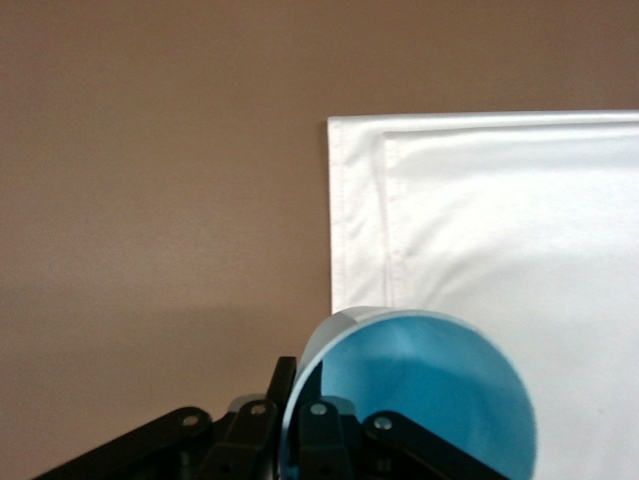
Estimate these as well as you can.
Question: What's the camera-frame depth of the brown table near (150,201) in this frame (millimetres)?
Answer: roughly 316 millimeters

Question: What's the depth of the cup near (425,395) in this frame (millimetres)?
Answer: roughly 182 millimeters

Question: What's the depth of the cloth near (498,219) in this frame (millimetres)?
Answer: roughly 316 millimeters

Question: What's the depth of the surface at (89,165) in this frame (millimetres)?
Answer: roughly 317 millimeters

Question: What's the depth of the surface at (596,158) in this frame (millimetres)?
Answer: roughly 319 millimeters

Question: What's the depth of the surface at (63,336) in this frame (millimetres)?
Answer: roughly 309 millimeters

